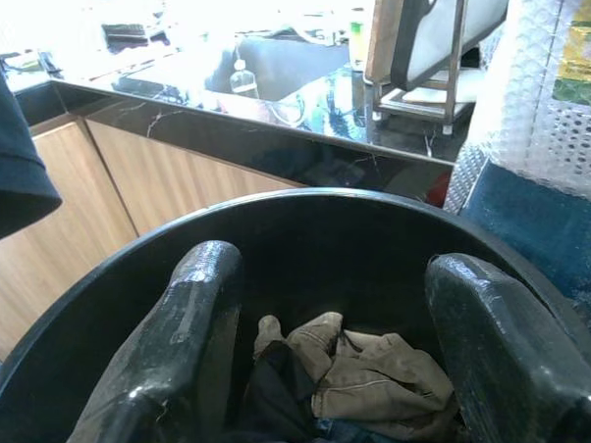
By my estimate, the spot at pixel x=106, y=178 is 131.0 cm from the camera.
The distance from the crumpled tan garment at x=375, y=371 to the spot at pixel x=420, y=437 is 5.9 cm.
From where the picture was taken, the spot at pixel x=542, y=317 is about 6.6 cm away.
